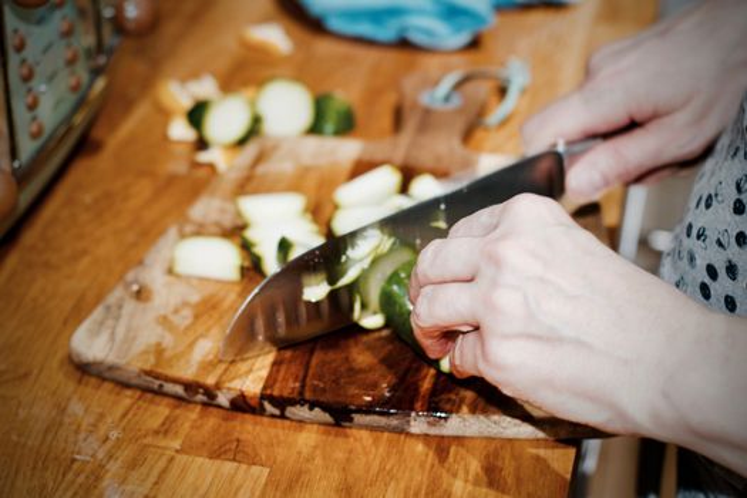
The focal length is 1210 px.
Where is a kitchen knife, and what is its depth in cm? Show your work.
Pixel: (406, 225)
Endpoints: (221, 347), (562, 151)
Apparent span = √((562 − 221)² + (347 − 151)²) = 393 px
Physical span ≈ 18.1 cm
Distance from the camera = focal length × physical span / apparent span = 1210 × 18.1 / 393 = 55.7 cm
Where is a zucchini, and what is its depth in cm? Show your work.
Pixel: (403, 310)
Endpoints: (390, 275), (443, 372)
Apparent span = √((443 − 390)² + (372 − 275)²) = 111 px
Physical span ≈ 5.0 cm
Distance from the camera = focal length × physical span / apparent span = 1210 × 5.0 / 111 = 54.5 cm
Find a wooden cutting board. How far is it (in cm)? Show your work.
Pixel: (330, 364)
Endpoints: (74, 335), (586, 428)
Apparent span = √((586 − 74)² + (428 − 335)²) = 520 px
Physical span ≈ 24.0 cm
Distance from the camera = focal length × physical span / apparent span = 1210 × 24.0 / 520 = 55.8 cm
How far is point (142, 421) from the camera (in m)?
0.544
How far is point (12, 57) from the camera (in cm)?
58.2
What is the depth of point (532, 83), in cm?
78.0
